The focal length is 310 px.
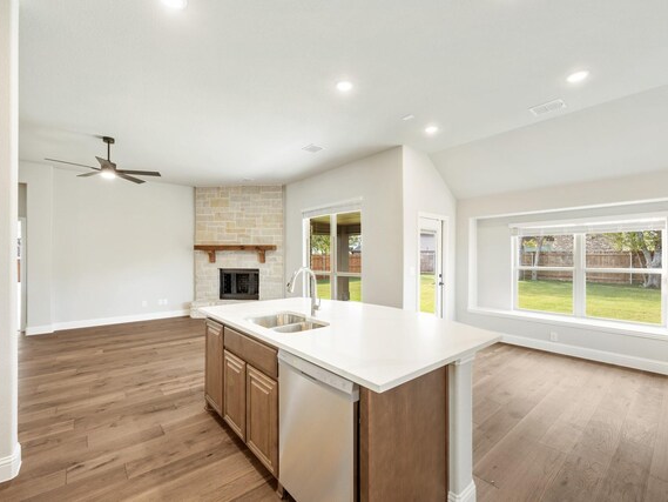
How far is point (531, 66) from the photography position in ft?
7.84

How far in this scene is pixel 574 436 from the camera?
2273 mm

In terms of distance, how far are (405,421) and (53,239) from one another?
6.58m

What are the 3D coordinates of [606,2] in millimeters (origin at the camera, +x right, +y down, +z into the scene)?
(1595, -1450, 1773)

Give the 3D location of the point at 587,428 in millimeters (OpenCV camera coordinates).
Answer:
(1990, 1389, 2379)

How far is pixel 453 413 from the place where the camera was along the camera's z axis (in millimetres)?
1601

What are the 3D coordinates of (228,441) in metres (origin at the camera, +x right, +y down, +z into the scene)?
(-0.76, 1.37, 2.24)

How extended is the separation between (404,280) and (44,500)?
361 cm

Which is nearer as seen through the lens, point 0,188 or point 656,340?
point 0,188

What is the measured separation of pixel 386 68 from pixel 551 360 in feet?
13.1

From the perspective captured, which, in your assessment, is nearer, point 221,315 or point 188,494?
point 188,494

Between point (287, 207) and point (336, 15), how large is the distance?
189 inches

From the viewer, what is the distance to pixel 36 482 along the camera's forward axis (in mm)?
1850

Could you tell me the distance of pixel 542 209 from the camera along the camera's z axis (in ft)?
14.1

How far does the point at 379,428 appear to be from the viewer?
1.28 m

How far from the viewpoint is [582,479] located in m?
1.85

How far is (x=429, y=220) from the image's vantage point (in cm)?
474

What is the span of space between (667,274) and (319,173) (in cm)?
496

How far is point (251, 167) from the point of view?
5.23m

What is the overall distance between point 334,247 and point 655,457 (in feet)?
14.7

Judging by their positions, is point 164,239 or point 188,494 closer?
point 188,494

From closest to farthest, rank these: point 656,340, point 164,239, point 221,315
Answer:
point 221,315 → point 656,340 → point 164,239

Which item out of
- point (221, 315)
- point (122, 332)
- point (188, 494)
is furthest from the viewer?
point (122, 332)
